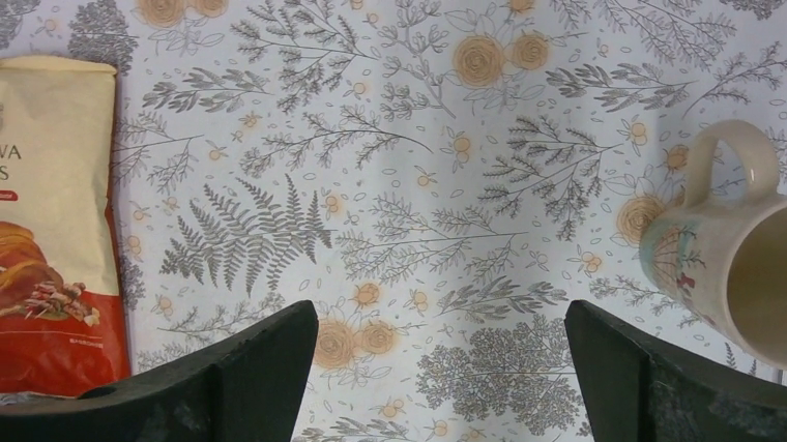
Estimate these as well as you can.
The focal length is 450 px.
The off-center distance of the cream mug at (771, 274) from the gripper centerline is 23 centimetres to the right.
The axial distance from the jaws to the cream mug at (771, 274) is 10 centimetres.
